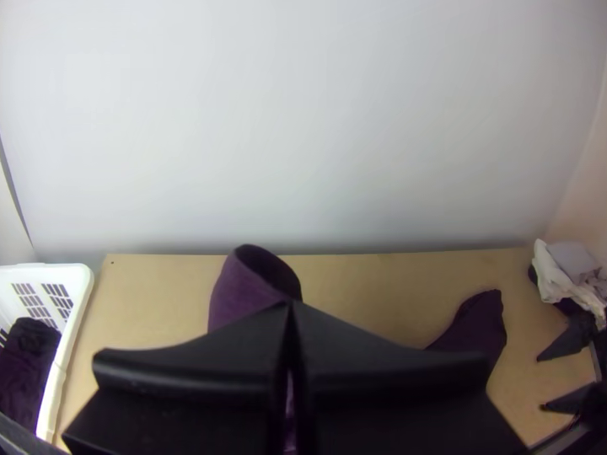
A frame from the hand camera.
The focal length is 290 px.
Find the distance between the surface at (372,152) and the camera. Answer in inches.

Somewhere near 23.2 in.

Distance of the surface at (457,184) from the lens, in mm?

It's roughly 668 mm from the lens.

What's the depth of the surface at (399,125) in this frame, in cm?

Maybe 56.2 cm.

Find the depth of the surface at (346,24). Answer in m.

Its depth is about 0.433 m.

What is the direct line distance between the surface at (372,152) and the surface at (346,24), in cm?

Approximately 27.0 cm.

